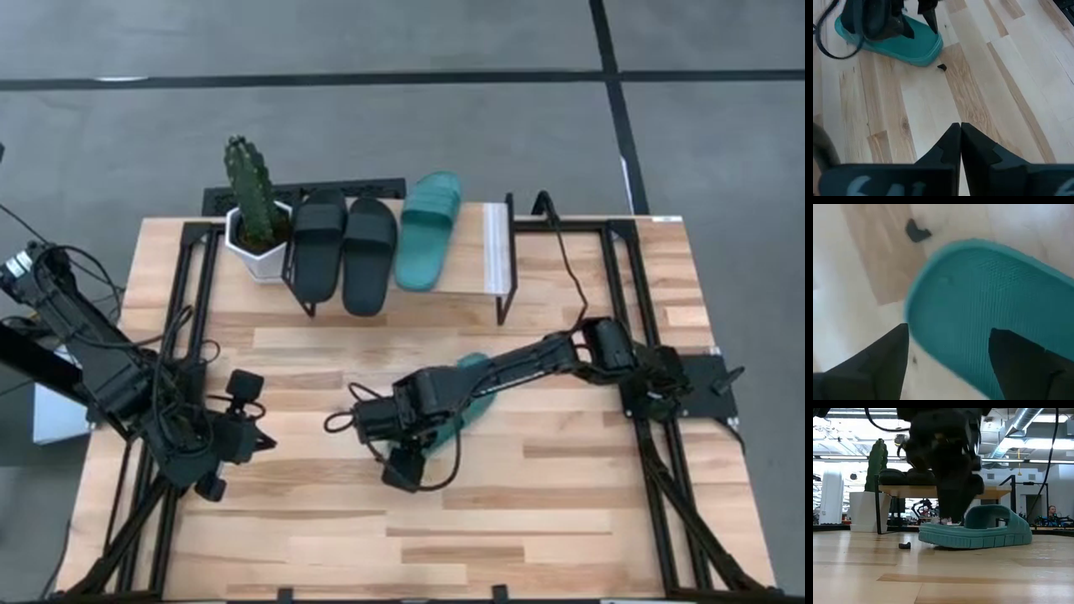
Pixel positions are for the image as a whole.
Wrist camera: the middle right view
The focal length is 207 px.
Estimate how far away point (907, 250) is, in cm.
13.8
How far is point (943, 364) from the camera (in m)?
0.154
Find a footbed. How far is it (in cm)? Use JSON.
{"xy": [1011, 294], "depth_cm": 12.9}
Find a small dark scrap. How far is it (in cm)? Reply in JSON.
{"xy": [917, 232], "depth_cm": 13.3}
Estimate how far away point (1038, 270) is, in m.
0.122
